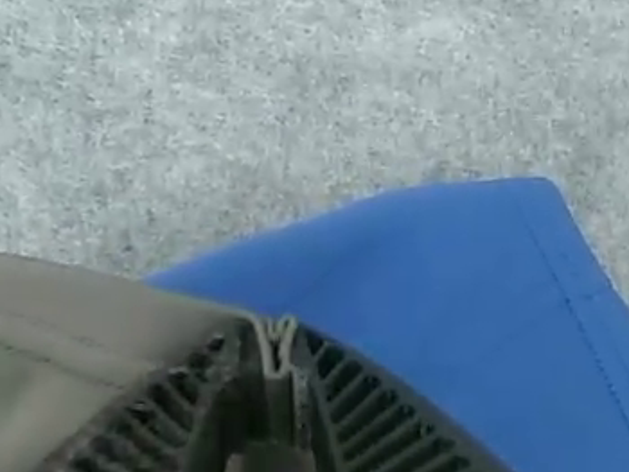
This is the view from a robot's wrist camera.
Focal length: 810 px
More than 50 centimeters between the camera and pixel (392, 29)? No.
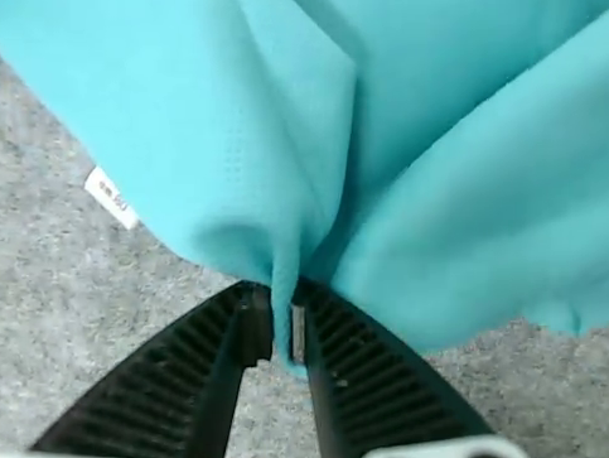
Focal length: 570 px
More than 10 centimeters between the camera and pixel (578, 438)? Yes.
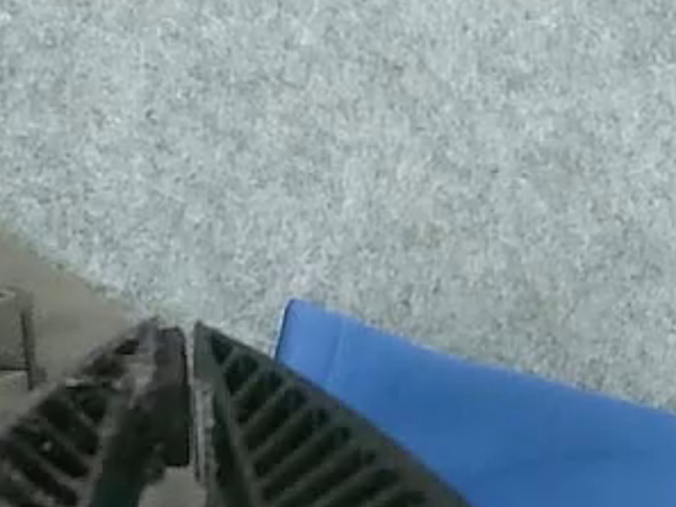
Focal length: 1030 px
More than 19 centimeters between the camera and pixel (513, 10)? Yes.
